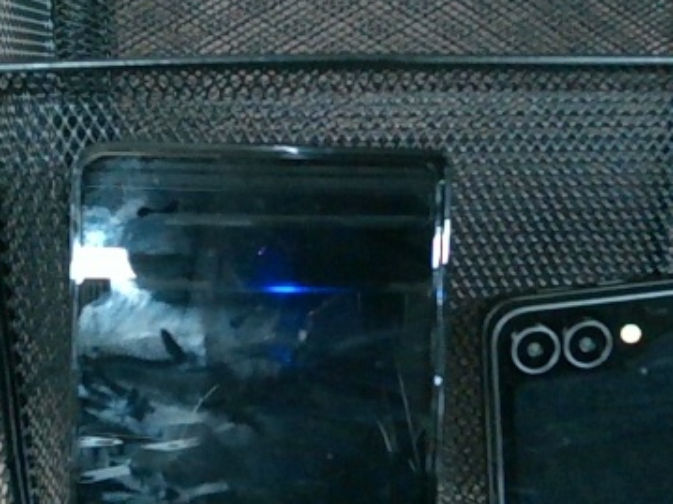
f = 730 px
**The long slim black phone at pixel <259, 338> — depth? Report lengths in inches. Digits only.**
5

**Is the small square black phone at pixel <625, 433> nearer to the point the photo was taken from than the spot at pixel <394, 210>? Reply YES or NO.**
NO

**how far the spot at pixel <96, 171> from the spot at pixel <394, 210>
Report lengths in inches. Digits only.**
2

**In this picture, how far from the camera is the spot at pixel <248, 85>? Report lengths in inches. Digits only.**
7

